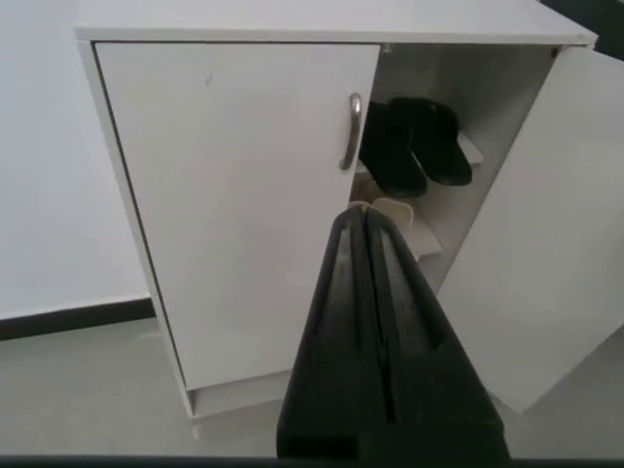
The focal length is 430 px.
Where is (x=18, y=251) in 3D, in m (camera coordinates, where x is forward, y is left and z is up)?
(0.789, 0.531, -0.032)

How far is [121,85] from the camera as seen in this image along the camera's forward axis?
0.345 metres

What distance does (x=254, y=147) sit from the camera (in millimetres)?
423

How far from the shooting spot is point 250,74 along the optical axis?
1.211ft

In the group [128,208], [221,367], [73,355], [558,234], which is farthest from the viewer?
[73,355]

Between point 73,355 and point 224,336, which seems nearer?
point 224,336

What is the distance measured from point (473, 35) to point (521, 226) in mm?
296

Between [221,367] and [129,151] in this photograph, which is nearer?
[129,151]

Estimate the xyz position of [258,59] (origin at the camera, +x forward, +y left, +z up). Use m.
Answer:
(0.361, 0.045, 0.147)

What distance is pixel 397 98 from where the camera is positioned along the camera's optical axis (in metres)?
0.690

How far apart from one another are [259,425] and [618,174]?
75.2cm

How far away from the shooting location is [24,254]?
79.7cm

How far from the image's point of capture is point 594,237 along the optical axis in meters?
0.527

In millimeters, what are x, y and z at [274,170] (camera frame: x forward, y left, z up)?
(452, 39, 67)

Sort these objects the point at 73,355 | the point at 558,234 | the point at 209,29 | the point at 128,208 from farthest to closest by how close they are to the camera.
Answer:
the point at 73,355 > the point at 558,234 > the point at 128,208 > the point at 209,29

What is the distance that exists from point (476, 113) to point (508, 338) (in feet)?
1.232

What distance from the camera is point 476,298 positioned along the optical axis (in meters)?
0.706

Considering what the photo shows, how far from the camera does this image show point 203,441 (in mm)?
828

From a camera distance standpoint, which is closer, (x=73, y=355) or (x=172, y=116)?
(x=172, y=116)

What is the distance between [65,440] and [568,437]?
1033 millimetres

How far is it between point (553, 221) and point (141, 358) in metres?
0.834

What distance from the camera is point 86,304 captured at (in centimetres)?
92.4

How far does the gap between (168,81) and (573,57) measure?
41.6 centimetres
